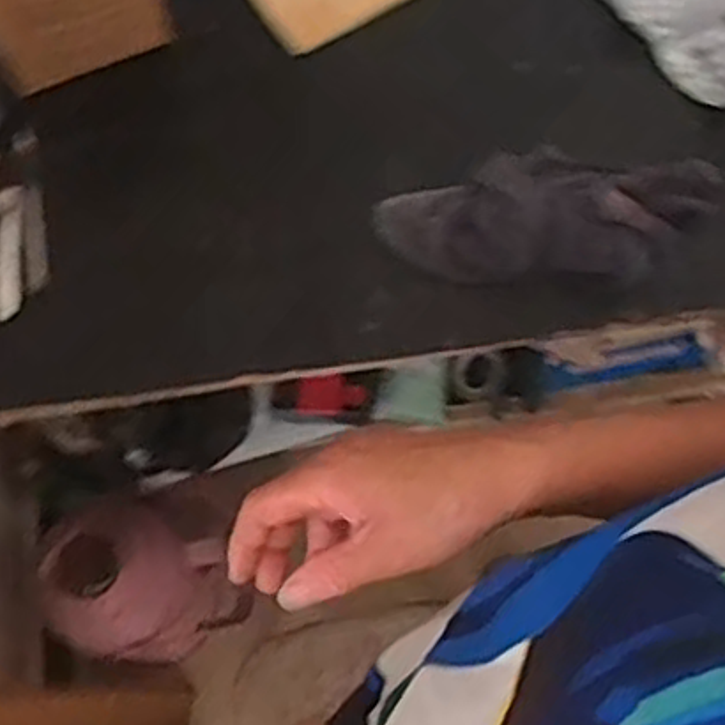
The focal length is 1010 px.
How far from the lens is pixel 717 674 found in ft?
0.851

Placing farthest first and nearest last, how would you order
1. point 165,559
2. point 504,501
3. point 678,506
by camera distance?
point 165,559, point 504,501, point 678,506

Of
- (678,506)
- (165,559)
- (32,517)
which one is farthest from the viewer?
(32,517)

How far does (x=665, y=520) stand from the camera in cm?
31.8

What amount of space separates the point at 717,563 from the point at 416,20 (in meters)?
0.641

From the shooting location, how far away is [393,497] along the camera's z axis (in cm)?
42.5

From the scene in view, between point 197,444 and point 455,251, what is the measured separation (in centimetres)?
46.1

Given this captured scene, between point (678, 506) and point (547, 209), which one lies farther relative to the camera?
point (547, 209)

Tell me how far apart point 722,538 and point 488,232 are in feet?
1.441

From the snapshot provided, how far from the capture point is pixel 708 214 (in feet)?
2.386

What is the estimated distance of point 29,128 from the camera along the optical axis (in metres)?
0.751

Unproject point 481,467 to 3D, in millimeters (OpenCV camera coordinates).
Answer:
(49, 43, 418)

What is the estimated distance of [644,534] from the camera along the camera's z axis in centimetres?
32.1

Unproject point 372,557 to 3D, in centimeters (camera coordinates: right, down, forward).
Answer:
(0.4, 8.3, 43.3)

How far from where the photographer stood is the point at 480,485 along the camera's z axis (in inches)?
16.37

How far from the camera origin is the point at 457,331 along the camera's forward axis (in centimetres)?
73.0

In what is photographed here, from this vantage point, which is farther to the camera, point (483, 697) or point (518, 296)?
point (518, 296)

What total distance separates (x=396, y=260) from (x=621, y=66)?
0.240 metres

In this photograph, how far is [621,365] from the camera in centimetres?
115.7

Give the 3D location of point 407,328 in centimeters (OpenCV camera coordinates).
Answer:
(3.2, -2.5, 73.0)

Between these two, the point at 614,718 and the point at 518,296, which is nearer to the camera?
the point at 614,718

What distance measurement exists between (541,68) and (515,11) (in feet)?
0.164

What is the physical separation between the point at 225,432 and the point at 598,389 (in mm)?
438
